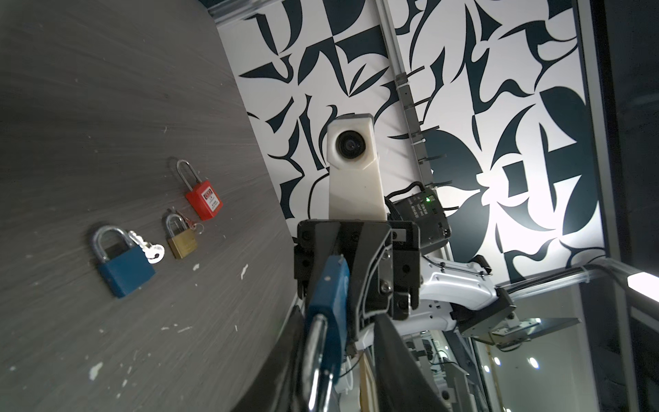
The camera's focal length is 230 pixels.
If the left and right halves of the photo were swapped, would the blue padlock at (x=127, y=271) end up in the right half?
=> yes
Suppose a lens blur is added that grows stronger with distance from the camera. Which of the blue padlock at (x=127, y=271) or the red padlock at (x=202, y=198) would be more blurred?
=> the red padlock
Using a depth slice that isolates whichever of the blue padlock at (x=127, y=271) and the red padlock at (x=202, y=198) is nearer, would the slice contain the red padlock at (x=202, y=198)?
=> no
